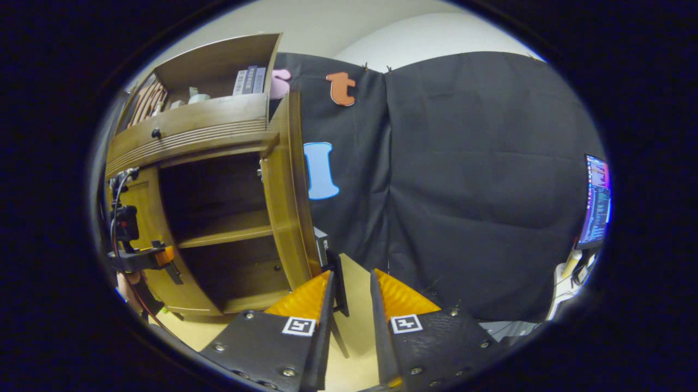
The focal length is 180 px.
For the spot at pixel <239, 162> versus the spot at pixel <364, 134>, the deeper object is the spot at pixel <364, 134>.
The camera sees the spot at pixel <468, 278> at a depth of 63.9 cm.
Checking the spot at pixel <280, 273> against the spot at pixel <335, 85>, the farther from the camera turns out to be the spot at pixel <335, 85>.
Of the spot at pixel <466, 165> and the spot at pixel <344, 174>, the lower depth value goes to the spot at pixel <466, 165>.
